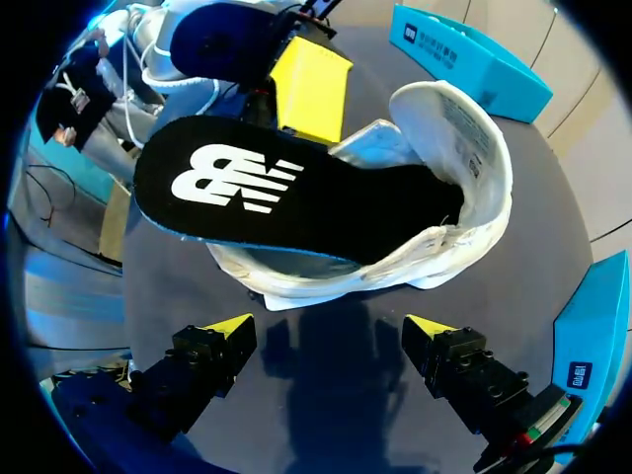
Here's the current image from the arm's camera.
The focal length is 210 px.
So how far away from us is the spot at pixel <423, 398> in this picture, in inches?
6.2 in
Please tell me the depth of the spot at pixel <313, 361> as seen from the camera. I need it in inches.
6.9 in
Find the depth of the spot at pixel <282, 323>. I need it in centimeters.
18.6 cm
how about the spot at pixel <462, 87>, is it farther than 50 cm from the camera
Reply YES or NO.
NO
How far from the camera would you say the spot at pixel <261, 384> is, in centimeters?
16.8 cm
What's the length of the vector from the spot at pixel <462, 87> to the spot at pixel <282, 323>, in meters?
0.477 m
